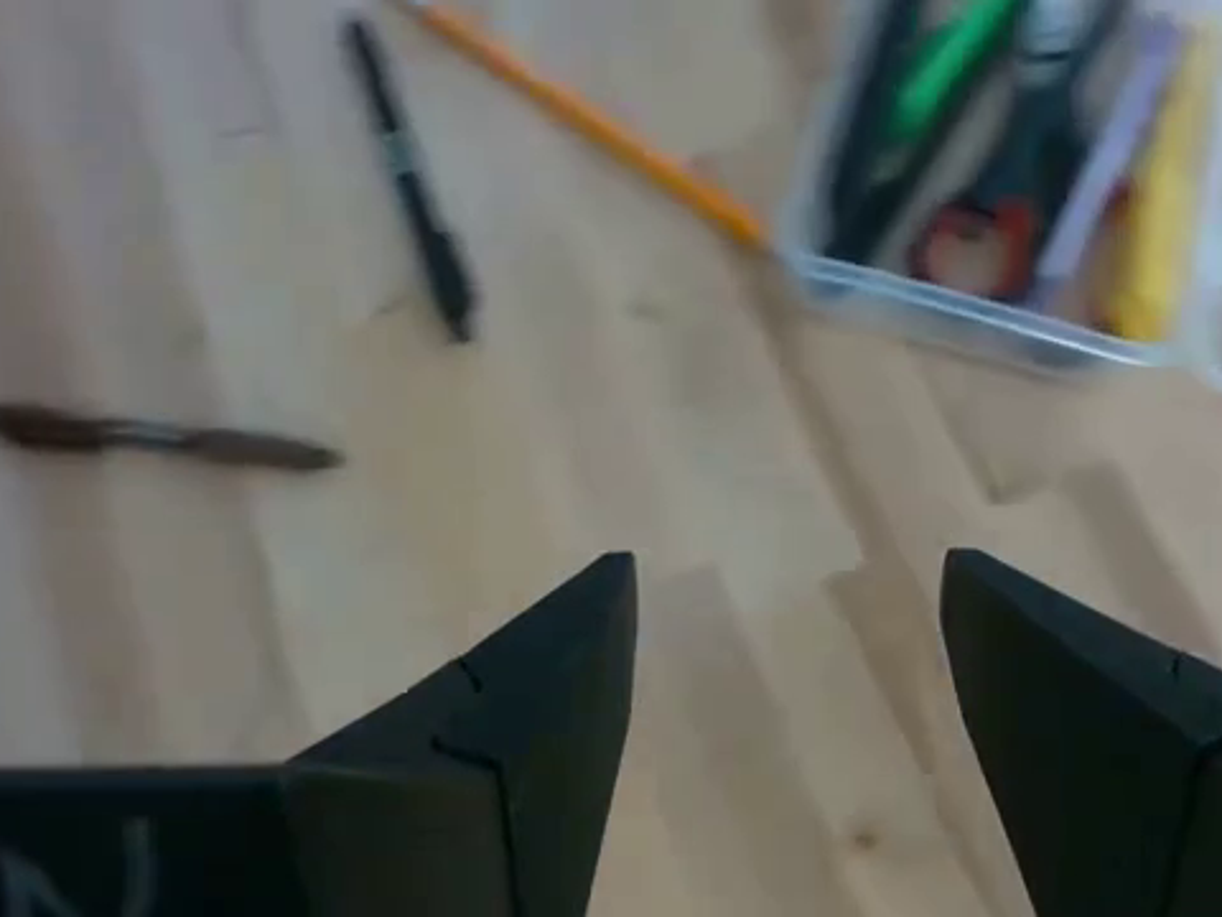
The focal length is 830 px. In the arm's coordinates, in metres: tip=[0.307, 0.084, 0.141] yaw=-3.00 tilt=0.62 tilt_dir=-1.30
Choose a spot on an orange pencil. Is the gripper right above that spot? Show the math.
Orange pencil: pixel (571, 110)
Spot straight below the gripper: (806, 644)
Gap right in the picture ≈ -0.082 m
Gap up in the picture ≈ 0.188 m
Picture right, in the arm's axes = (cos(yaw), sin(yaw)) = (cos(-3.00), sin(-3.00)) = (-0.990, -0.141)
Picture up, in the arm's axes = (-sin(yaw), cos(yaw)) = (0.141, -0.990)
Move = gap right · picture right + gap up · picture up = -0.082 · (-0.990, -0.141) + 0.188 · (0.141, -0.990) = (0.108, -0.175) m
Target = tip + move = (0.307, 0.084) + (0.108, -0.175) = (0.415, -0.091) m
Length of the move = √(0.108² + (-0.175)²) = 0.206 m
Lined up (within 0.02 m)? 0.206 ≥ 0.02, so no
